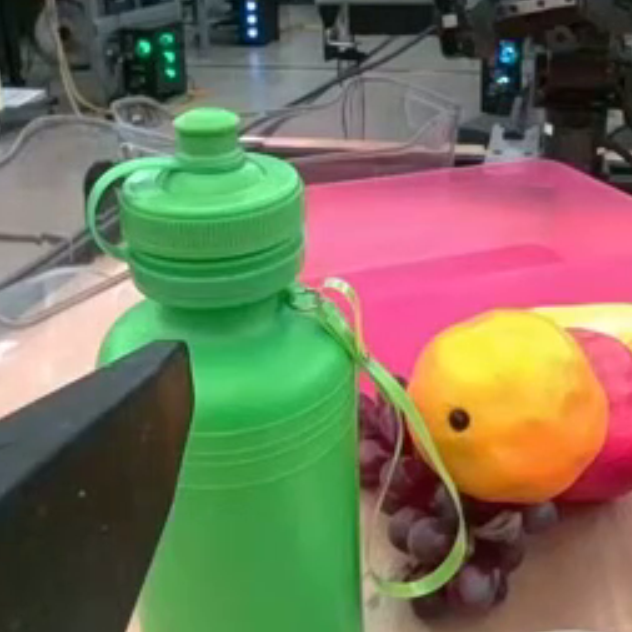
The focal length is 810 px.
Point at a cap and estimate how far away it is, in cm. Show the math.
Position in the image: (211, 198)
Endpoints: (137, 284), (272, 158)
Size in the image = √((272 - 137)² + (284 - 158)²) = 185 px
Real size ≈ 4.7 cm
Depth = focal length · real size / size in the image = 810 · 4.7 / 185 = 20.6 cm
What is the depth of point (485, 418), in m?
0.26
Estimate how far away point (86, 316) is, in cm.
52.7
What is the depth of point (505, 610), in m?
0.30
